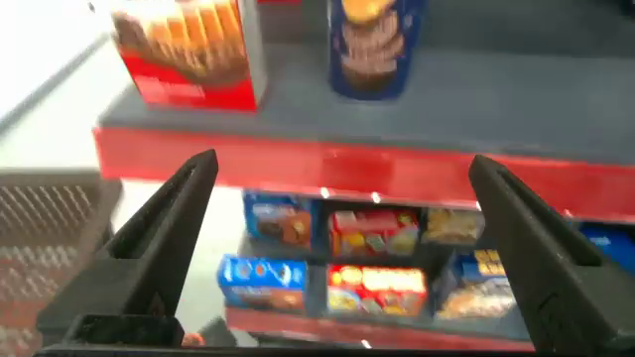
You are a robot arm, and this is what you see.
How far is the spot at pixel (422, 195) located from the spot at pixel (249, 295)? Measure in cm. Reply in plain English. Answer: The distance separating the spot at pixel (422, 195) and the spot at pixel (249, 295) is roughly 35.5 centimeters.
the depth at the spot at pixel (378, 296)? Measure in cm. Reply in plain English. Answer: From the look of it, the spot at pixel (378, 296) is 49.0 centimeters from the camera.
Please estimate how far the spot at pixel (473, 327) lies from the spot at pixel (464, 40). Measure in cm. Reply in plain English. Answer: The spot at pixel (464, 40) lies at a distance from the spot at pixel (473, 327) of about 43.2 centimeters.
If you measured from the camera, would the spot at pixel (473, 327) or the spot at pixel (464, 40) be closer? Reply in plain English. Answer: Of the spot at pixel (473, 327) and the spot at pixel (464, 40), the one in front from the camera's view is the spot at pixel (464, 40).
